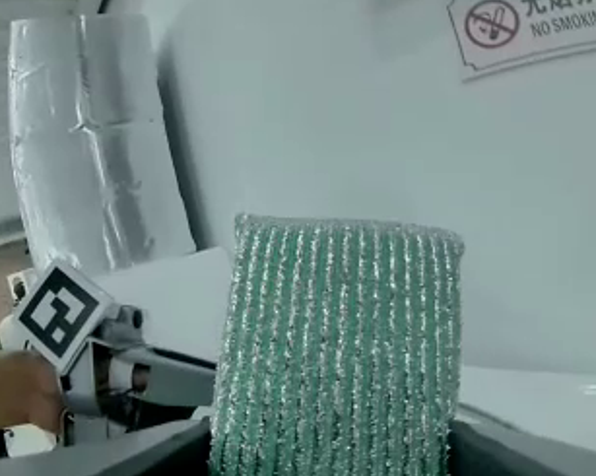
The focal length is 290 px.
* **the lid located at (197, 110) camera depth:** Not in view
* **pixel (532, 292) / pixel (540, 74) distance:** 9.9 in
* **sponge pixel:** (338, 383)
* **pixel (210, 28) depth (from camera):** 25.5 in
